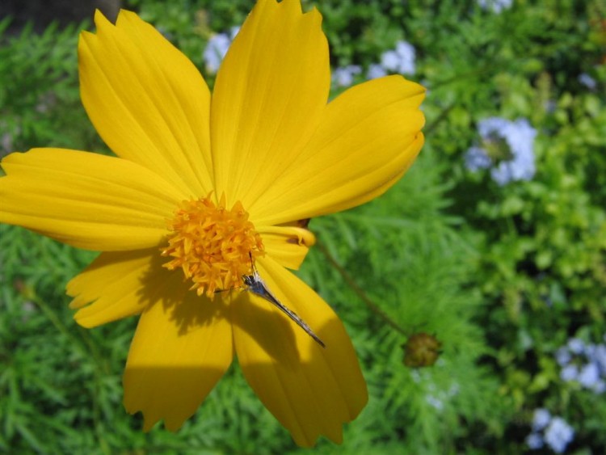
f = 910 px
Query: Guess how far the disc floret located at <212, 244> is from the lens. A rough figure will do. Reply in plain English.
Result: About 119mm.
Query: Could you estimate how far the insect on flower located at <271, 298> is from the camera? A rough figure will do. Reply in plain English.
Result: I'd say 117mm.
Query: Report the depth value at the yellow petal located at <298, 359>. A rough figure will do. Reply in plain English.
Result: 130mm or so.
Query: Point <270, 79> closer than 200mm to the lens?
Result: yes
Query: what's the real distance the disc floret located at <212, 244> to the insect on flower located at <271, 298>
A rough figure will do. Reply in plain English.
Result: Around 11mm, point to point.
